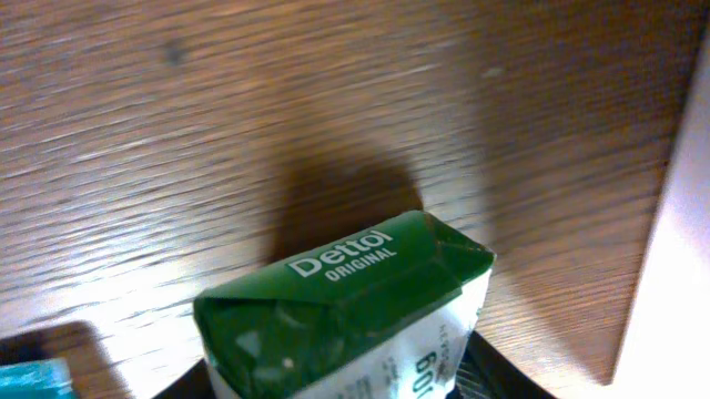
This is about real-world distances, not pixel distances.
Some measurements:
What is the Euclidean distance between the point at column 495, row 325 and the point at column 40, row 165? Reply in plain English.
From the point at column 495, row 325 to the point at column 40, row 165 it is 12.3 cm.
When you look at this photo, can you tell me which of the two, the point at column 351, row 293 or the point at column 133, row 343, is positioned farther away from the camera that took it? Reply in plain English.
Given the point at column 351, row 293 and the point at column 133, row 343, the farther one from the lens is the point at column 133, row 343.
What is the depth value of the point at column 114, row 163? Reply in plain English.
In camera coordinates, the point at column 114, row 163 has a depth of 7.3 cm.
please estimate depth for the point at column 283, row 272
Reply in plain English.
Judging by eye, the point at column 283, row 272 is 6.4 cm from the camera.
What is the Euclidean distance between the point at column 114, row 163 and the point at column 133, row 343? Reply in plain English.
A string stretched from the point at column 114, row 163 to the point at column 133, row 343 would measure 5.2 cm.
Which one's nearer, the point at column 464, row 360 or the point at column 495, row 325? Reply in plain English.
Looking at the point at column 464, row 360 and the point at column 495, row 325, what sits nearer the lens is the point at column 464, row 360.
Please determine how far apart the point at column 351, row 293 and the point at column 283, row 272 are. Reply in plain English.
The Euclidean distance from the point at column 351, row 293 to the point at column 283, row 272 measures 1.3 cm.
